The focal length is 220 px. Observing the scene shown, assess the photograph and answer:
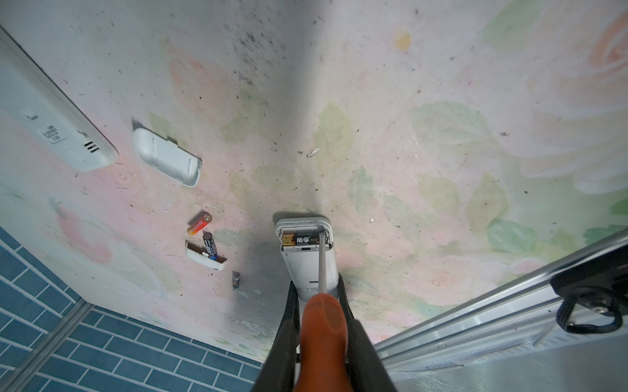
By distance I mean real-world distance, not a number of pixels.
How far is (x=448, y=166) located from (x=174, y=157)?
223 mm

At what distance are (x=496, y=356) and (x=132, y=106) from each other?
508 mm

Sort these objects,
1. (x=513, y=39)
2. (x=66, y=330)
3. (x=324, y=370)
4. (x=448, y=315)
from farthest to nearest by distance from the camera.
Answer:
(x=66, y=330), (x=448, y=315), (x=513, y=39), (x=324, y=370)

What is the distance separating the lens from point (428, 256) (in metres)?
0.21

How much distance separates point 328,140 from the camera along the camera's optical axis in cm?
15.8

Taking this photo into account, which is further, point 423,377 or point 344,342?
point 423,377

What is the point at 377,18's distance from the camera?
109 mm

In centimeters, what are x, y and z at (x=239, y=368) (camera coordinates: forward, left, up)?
(74.6, 26.9, -51.5)

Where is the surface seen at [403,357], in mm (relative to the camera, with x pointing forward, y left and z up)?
(409, -154, -263)

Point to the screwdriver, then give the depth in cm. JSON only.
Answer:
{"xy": [324, 326], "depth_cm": 8.3}

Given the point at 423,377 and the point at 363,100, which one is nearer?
the point at 363,100

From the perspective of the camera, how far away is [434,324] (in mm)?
299

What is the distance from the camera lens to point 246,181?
0.20 m

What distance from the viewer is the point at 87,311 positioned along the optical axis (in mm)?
701

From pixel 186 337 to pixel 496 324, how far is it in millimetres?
871

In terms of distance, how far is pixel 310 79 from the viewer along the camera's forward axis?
13.3 cm

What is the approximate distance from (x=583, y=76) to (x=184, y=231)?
354 mm

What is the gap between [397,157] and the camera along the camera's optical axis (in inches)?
6.09
